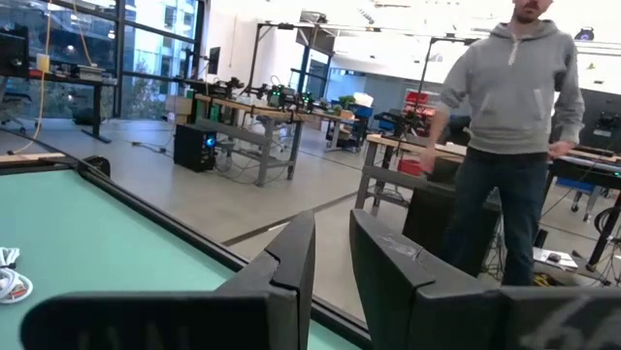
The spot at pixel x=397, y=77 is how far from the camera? around 4.74 m
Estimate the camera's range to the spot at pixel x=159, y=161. around 3.45 m
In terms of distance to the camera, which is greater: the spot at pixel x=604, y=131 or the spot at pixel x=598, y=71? the spot at pixel x=598, y=71
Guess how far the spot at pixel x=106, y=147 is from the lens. around 3.55 m
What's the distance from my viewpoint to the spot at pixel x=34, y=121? around 3.51 m
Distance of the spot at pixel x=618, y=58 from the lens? around 3.69 m
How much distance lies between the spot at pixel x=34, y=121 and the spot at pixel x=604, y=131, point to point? around 5.39 m
